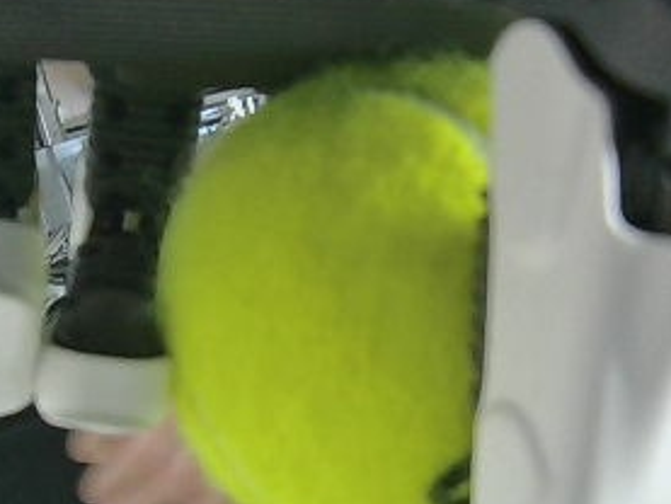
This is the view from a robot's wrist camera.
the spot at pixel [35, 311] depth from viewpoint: 5 in
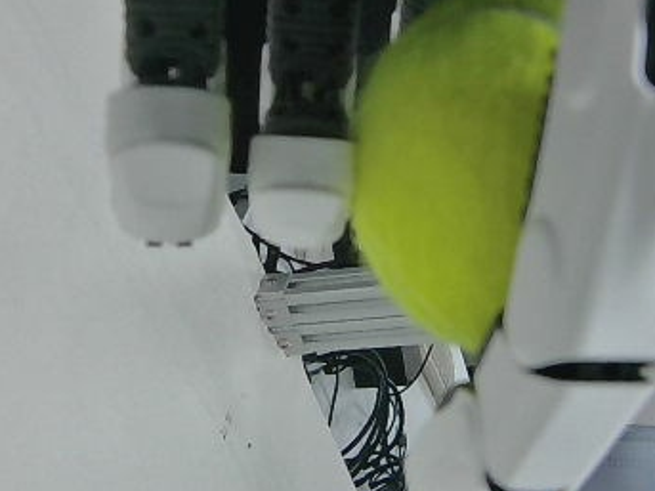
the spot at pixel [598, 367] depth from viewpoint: 4 in
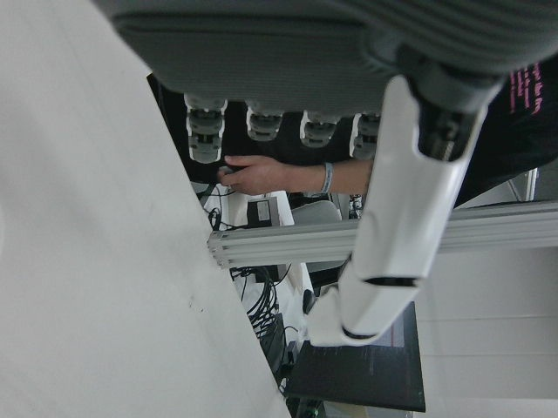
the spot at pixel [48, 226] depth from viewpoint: 15 in
